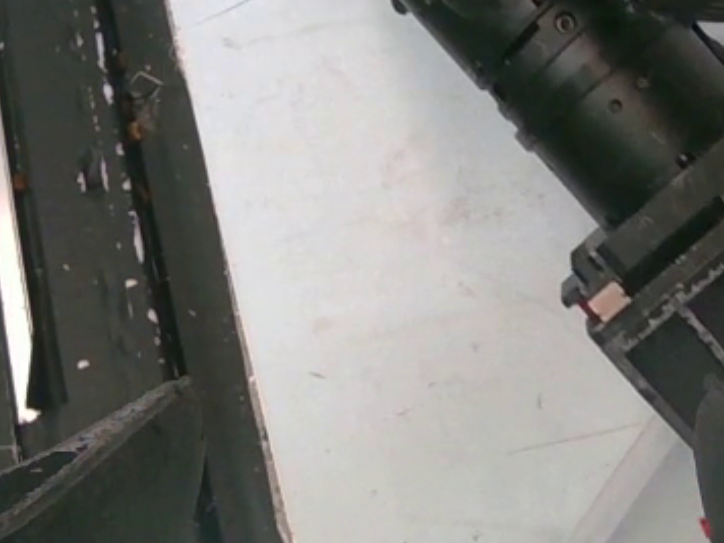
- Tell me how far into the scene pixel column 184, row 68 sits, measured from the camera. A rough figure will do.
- 43 cm
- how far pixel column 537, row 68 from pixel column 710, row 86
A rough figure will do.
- 5 cm
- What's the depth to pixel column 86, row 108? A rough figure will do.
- 41 cm
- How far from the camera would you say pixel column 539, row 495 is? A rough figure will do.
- 35 cm
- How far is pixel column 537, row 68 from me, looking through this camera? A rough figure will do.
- 23 cm
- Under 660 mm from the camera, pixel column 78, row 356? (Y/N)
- Y
